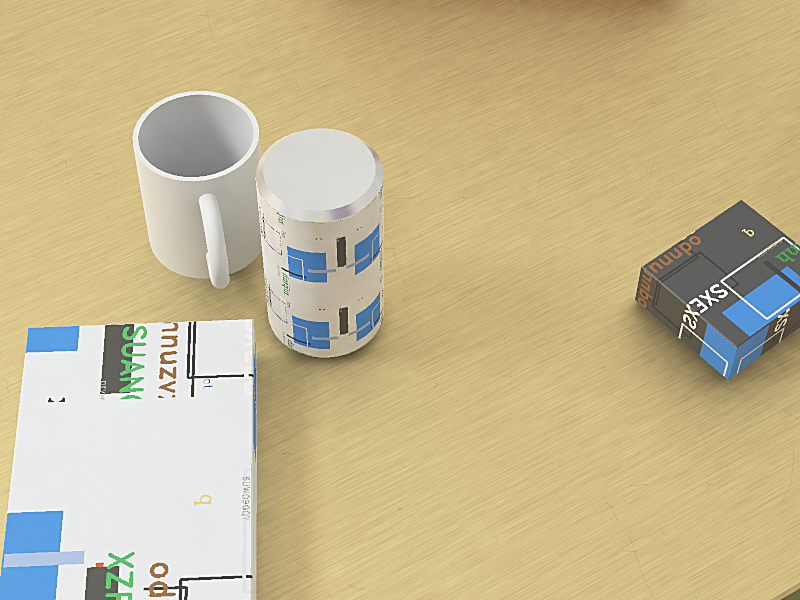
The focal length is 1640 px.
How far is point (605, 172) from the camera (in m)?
1.01
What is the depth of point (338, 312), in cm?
88.6
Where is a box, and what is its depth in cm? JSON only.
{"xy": [727, 288], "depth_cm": 91.4}
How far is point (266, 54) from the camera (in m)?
1.08
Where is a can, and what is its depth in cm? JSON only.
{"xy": [322, 240], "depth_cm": 83.8}
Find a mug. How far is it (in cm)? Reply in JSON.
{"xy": [203, 202], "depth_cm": 89.6}
